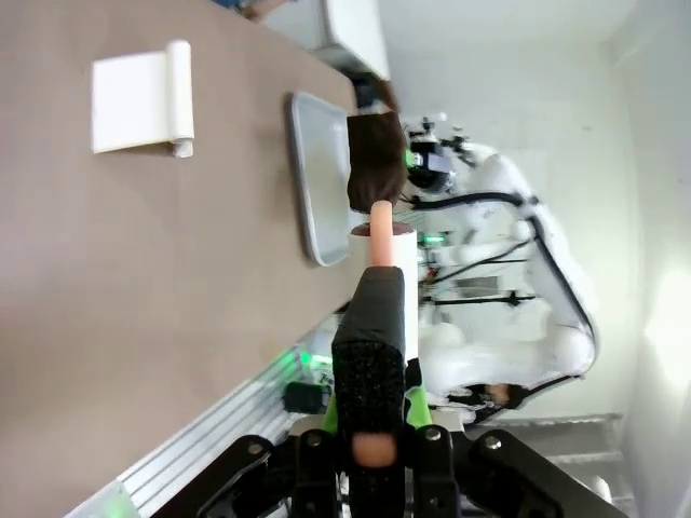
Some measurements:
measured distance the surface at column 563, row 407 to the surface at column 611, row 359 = 0.8 meters
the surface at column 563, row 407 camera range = 3.6 meters
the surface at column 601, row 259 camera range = 3.2 meters
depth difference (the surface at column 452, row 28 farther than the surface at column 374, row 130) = 2.4 meters
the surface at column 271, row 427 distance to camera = 0.9 meters
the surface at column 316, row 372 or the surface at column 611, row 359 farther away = The surface at column 611, row 359
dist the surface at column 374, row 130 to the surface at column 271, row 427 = 0.7 meters
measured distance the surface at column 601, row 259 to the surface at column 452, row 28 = 2.6 meters
